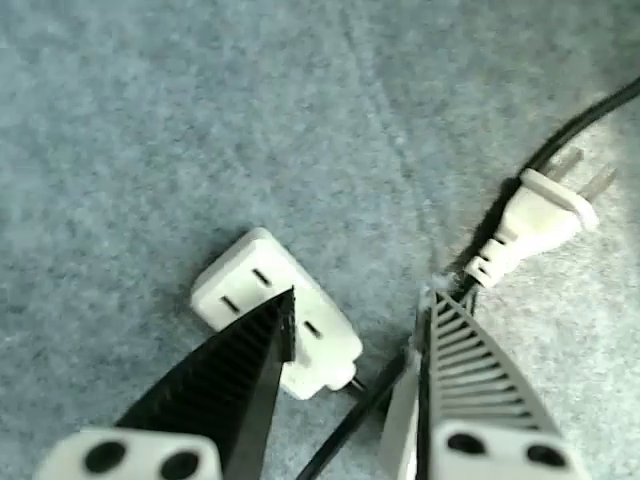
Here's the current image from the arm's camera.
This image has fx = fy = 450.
Check if the grey worktop at (150, 120) is closer to camera than the surface at (485, 319). Return a boolean. true
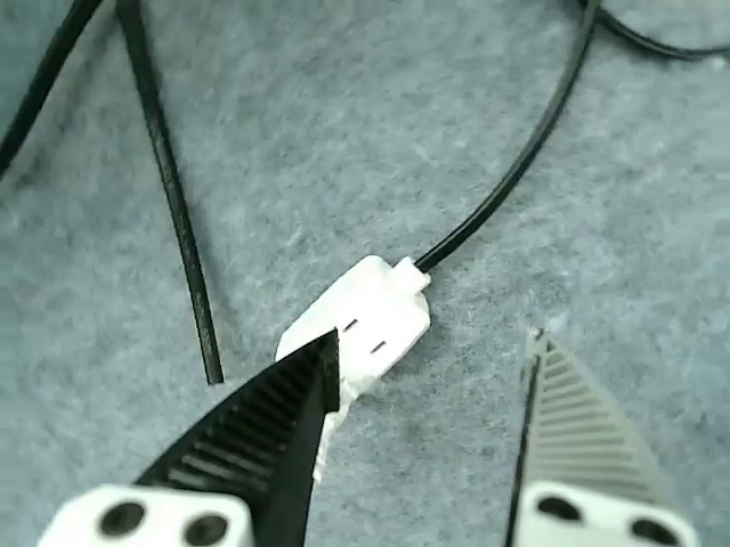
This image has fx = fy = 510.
Check if the surface at (11, 334) is closer to camera than the surface at (177, 148). Return a boolean. false
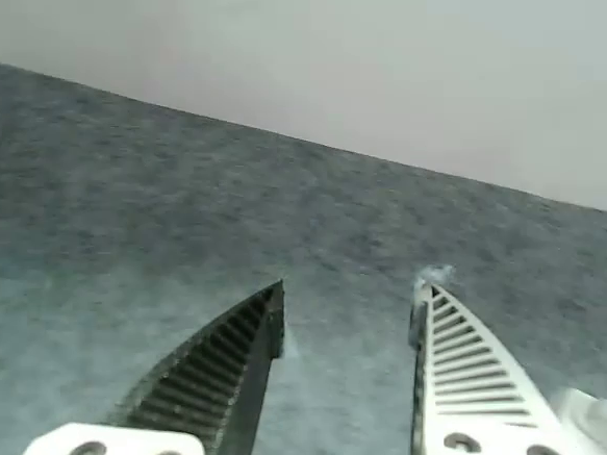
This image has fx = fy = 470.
Check if the pale wall at (394, 65) is closer to camera than the surface at (451, 148). Return a boolean. true
